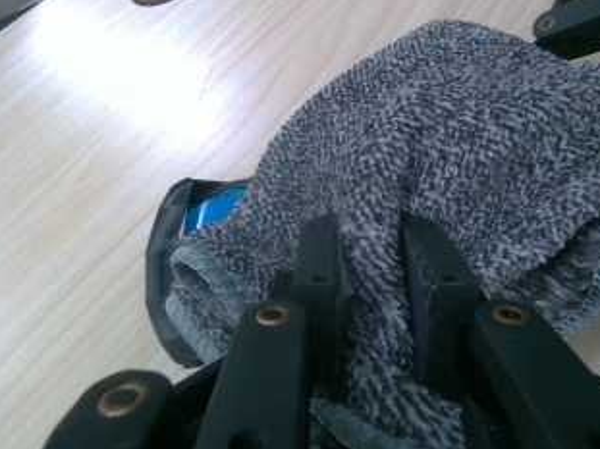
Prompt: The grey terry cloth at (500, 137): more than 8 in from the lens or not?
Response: No.

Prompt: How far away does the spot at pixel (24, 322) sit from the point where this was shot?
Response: About 7.3 in.

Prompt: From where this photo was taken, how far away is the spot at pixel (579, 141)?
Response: About 3.6 in.

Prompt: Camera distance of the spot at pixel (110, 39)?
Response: About 10.9 in.

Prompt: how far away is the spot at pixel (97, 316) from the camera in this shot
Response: About 7.1 in.

